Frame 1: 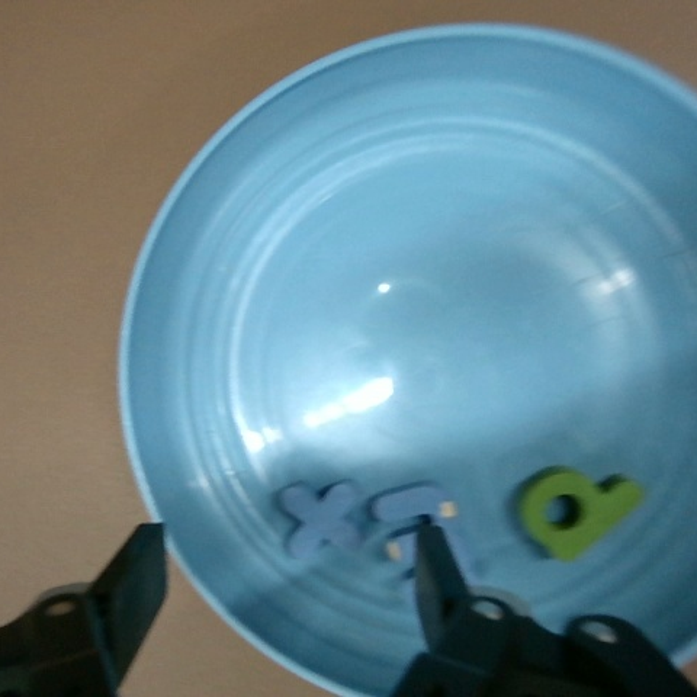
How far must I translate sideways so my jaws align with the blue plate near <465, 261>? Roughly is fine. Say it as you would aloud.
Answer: six centimetres right
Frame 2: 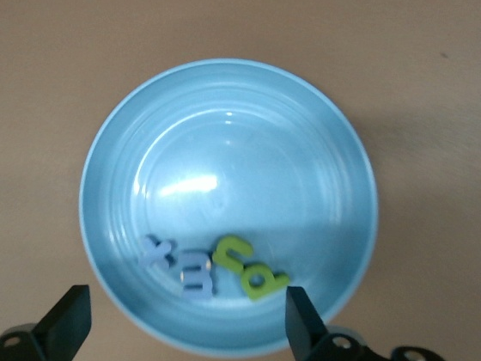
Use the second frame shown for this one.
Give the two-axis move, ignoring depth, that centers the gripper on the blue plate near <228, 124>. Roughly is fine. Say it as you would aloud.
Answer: two centimetres right, then nine centimetres up
